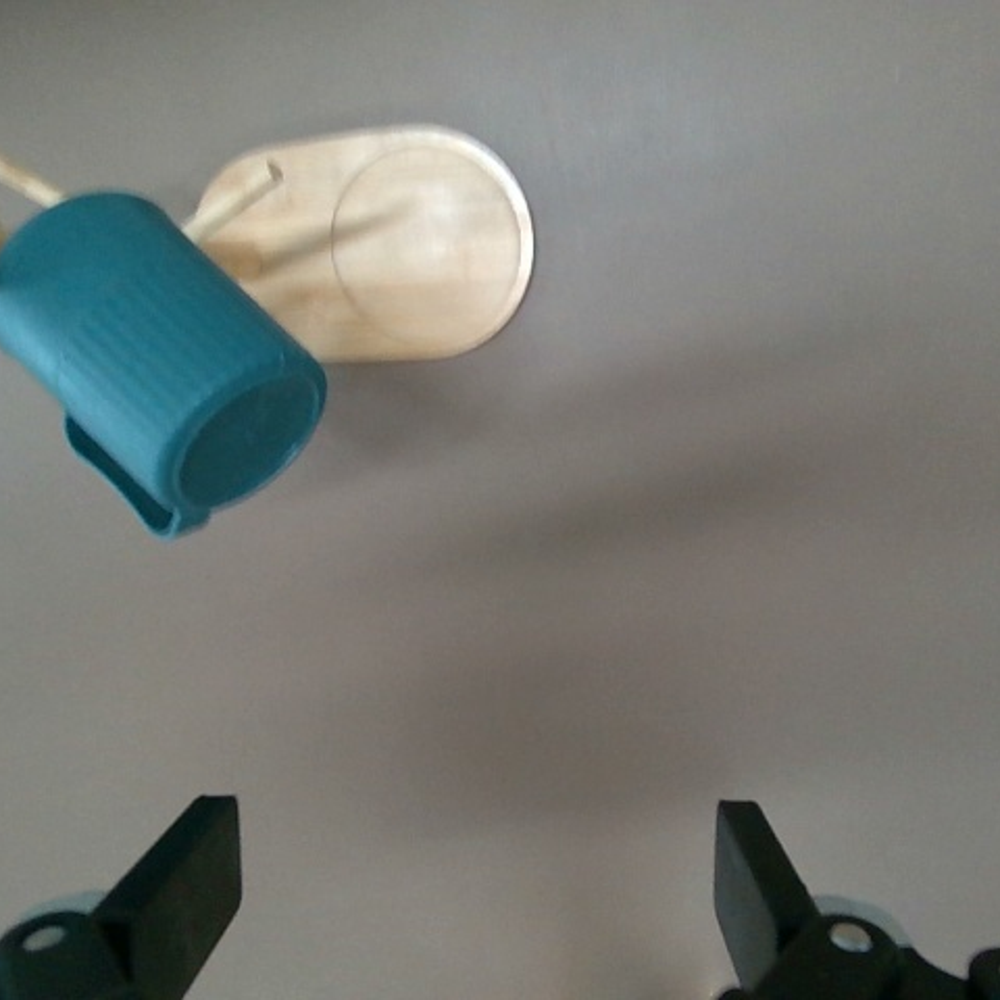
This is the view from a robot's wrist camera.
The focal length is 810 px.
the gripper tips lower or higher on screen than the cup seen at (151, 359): lower
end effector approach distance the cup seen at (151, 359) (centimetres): 10.9
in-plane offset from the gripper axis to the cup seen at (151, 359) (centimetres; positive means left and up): 11.5, 10.2
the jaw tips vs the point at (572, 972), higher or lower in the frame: higher
